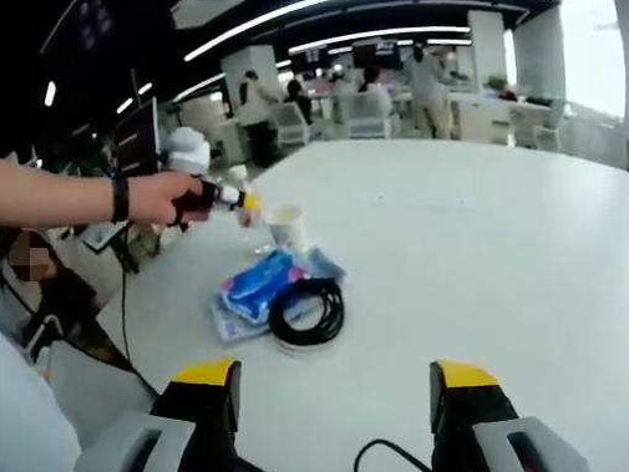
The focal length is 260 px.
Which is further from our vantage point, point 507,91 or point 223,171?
point 223,171

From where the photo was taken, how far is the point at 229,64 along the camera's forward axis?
447.6cm

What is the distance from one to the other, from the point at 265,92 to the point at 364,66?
1276mm

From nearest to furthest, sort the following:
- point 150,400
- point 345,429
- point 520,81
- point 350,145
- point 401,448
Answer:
point 401,448 < point 345,429 < point 150,400 < point 350,145 < point 520,81

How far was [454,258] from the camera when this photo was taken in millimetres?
401

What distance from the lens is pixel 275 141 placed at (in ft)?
10.270

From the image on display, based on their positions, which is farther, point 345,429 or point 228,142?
point 228,142

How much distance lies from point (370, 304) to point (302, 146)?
9.545ft

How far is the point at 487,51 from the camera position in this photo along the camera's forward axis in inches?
138.79

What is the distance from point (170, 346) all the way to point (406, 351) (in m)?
0.362

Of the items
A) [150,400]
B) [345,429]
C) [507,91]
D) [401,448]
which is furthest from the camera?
[507,91]

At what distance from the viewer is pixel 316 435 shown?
8.74 inches

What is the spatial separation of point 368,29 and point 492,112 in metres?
3.349

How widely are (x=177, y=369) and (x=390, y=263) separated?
1.264ft

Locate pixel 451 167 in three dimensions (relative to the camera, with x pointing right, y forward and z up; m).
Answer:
(0.425, 0.725, 0.216)

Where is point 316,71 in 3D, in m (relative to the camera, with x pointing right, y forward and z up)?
(0.006, 3.130, 2.269)

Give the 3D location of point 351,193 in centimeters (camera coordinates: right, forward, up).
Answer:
(9.8, 68.4, 11.2)

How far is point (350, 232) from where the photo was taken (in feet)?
1.744

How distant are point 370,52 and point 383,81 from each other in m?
0.432

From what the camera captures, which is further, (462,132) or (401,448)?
(462,132)

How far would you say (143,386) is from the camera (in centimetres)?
29.7

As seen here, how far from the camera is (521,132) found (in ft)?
7.857

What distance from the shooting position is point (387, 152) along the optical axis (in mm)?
933
